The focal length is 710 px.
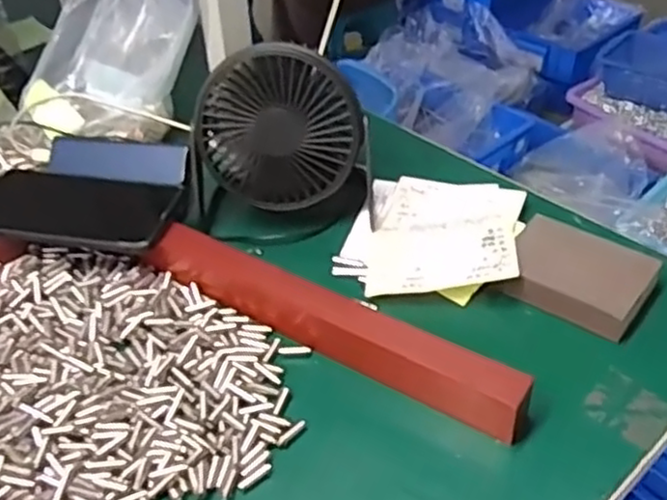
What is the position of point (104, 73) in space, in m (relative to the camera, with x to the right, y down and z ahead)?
(-0.217, -0.167, 0.677)

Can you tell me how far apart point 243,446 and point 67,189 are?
1.162 feet

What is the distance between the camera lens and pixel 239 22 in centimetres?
59.5

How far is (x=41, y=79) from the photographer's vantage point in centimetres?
65.5

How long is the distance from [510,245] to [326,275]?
0.454 feet

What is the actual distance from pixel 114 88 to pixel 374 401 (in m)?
0.41

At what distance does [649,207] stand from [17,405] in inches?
50.10

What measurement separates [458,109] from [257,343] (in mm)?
1218

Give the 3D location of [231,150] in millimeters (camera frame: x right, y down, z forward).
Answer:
(-83, -82, 580)

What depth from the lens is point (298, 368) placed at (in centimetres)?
47.1

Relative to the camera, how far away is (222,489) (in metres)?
0.41

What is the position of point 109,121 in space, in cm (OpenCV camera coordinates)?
(-20.7, -12.0, 66.2)

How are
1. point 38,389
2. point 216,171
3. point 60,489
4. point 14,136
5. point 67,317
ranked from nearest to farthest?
1. point 60,489
2. point 38,389
3. point 67,317
4. point 216,171
5. point 14,136

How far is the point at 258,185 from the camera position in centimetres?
56.1

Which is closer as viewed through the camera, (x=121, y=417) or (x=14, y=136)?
(x=121, y=417)

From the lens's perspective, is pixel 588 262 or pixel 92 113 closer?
pixel 588 262

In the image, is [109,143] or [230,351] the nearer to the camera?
[230,351]

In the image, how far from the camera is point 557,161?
150.6 centimetres

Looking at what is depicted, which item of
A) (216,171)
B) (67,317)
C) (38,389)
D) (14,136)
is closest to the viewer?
(38,389)

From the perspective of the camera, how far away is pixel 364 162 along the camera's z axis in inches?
22.12

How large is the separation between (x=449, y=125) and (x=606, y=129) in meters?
0.34

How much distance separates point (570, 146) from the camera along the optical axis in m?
1.50

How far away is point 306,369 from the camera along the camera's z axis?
0.47 metres
